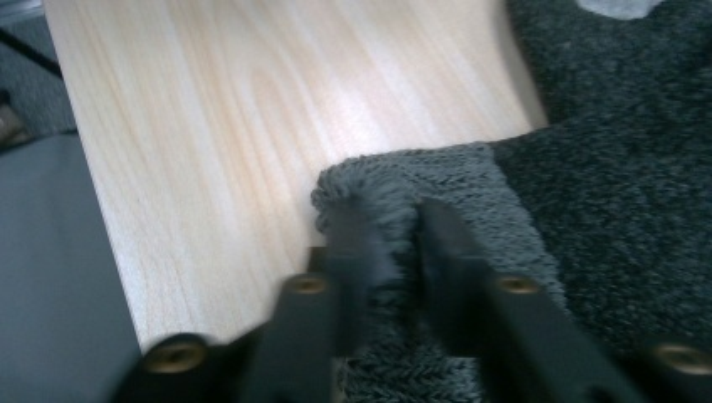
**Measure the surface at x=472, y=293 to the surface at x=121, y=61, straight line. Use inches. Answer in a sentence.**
The Euclidean distance from the surface at x=472, y=293 to the surface at x=121, y=61 measures 5.9in.

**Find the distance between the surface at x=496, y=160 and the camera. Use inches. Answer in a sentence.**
The depth of the surface at x=496, y=160 is 4.5in.

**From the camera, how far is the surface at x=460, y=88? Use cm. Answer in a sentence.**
The z-distance from the camera to the surface at x=460, y=88 is 14.3cm.

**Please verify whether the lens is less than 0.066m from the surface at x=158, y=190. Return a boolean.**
false

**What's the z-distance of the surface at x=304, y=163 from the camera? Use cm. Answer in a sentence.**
The surface at x=304, y=163 is at a depth of 12.9cm.

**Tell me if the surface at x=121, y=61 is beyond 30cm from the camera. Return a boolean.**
false

